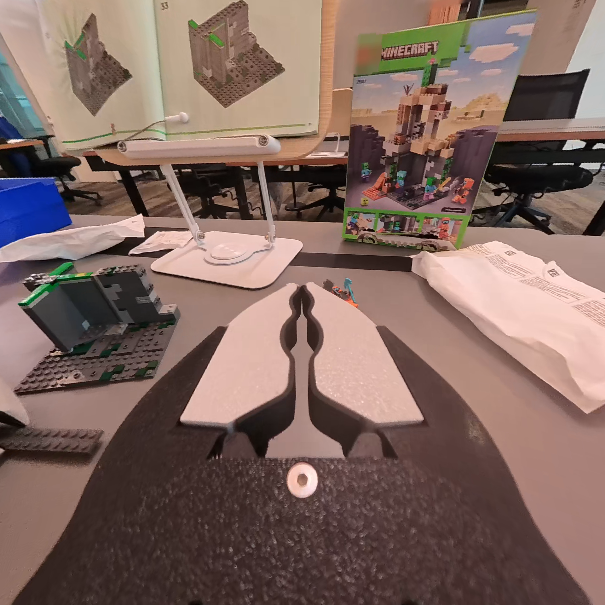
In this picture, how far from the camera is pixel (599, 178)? 3227 millimeters
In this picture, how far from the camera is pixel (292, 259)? 419 millimeters
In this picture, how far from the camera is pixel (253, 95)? 300 millimeters
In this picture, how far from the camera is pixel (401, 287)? 342 millimeters
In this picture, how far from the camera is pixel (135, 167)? 1806 millimeters
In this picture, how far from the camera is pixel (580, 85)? 1728 millimeters
